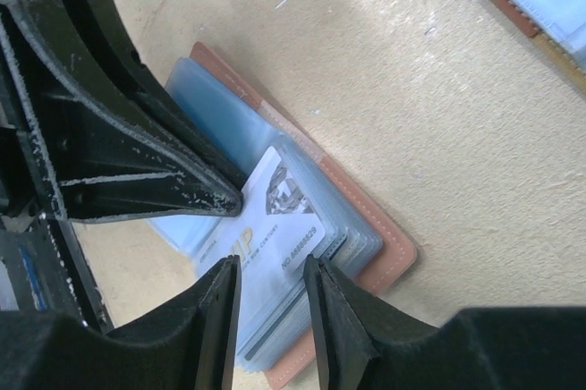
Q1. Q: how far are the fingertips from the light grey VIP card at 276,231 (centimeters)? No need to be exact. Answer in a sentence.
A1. The light grey VIP card at 276,231 is 2 centimeters away.

